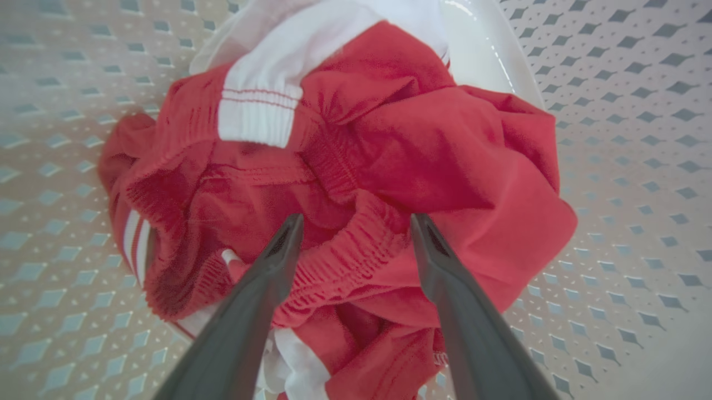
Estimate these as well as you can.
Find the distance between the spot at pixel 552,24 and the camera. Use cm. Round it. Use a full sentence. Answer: Relative to the camera, the spot at pixel 552,24 sits at a depth of 13 centimeters.
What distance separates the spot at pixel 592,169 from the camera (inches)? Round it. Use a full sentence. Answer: The camera sees the spot at pixel 592,169 at a depth of 6 inches.
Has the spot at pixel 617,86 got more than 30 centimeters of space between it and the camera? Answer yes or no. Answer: no
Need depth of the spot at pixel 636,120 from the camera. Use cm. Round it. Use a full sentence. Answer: The spot at pixel 636,120 lies at roughly 12 centimeters from the camera.
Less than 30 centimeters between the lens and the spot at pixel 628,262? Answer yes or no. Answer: yes
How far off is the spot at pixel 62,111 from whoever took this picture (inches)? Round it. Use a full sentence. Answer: From the viewpoint of this photo, the spot at pixel 62,111 is 4 inches away.
